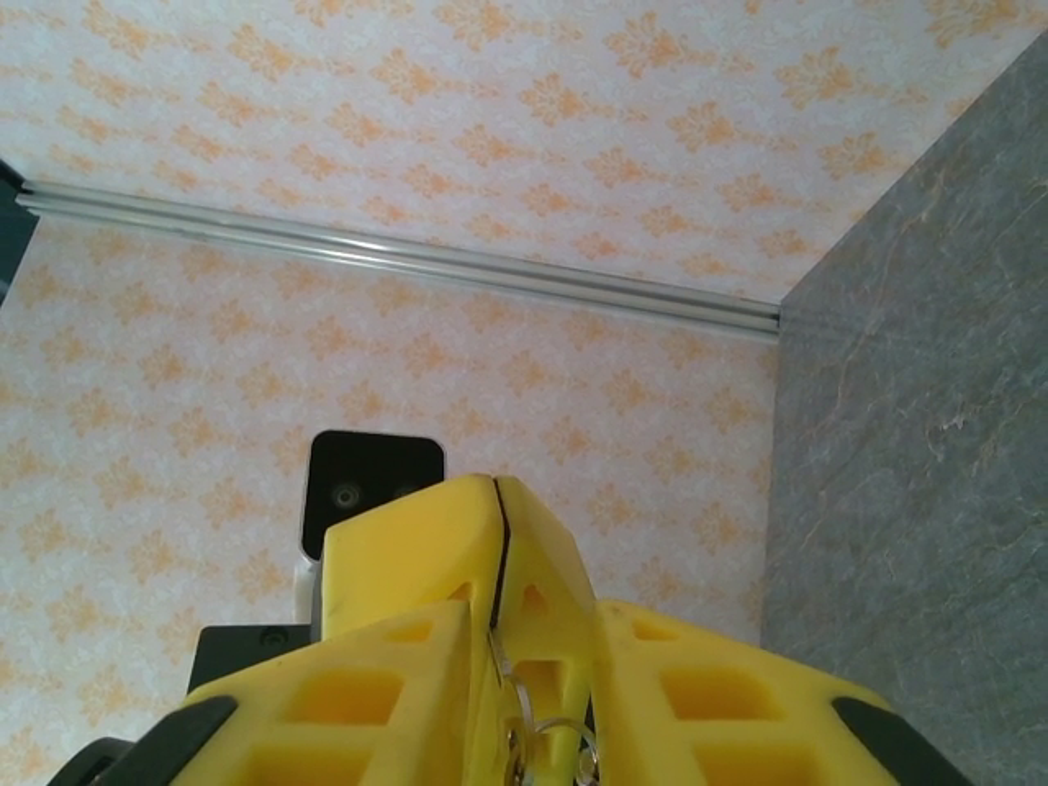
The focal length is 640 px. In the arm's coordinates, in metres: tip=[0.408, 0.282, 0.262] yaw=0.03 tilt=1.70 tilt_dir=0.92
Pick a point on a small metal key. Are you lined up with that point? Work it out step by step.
Small metal key: pixel (506, 667)
Spot straight below the gripper: (533, 628)
Error right in the picture ≈ -0.008 m
Error up in the picture ≈ 0.007 m (measured parallel to the ground, though from here the point appears below the landing spot)
Picture right, in the arm's axes = (cos(yaw), sin(yaw)) = (cos(0.03), sin(0.03)) = (1.000, 0.030)
Picture up, in the arm's axes = (-sin(yaw), cos(yaw)) = (-0.030, 1.000)
Move = error right × picture right + error up × picture up = -0.008 × (1.000, 0.030) + 0.007 × (-0.030, 1.000) = (-0.008, 0.007) m
Goal = tip + move = (0.408, 0.282) + (-0.008, 0.007) = (0.400, 0.289) m
Distance to move = √((-0.008)² + 0.007²) = 0.011 m
Lined up (within 0.02 m)? 0.011 < 0.02, so yes
